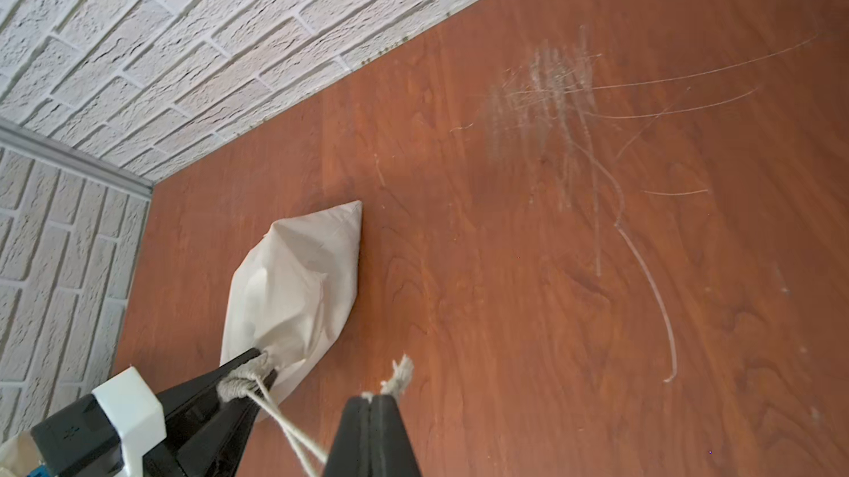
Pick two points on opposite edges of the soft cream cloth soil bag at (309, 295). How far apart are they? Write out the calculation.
True span ~ 11.9 cm
Endpoints: (248, 252), (345, 320)
Span in the image = sqrt((345 - 248)**2 + (320 - 252)**2) = 118 px
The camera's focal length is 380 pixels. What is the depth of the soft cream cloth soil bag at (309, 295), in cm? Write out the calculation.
Depth = focal length * true span / span in the image = 380 * 11.9 / 118 = 38.3 cm
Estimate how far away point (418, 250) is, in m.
0.435
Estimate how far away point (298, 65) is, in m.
0.632
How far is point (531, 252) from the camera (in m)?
0.364
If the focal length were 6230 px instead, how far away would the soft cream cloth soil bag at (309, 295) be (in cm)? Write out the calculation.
Depth = focal length * true span / span in the image = 6230 * 11.9 / 118 = 628.3 cm
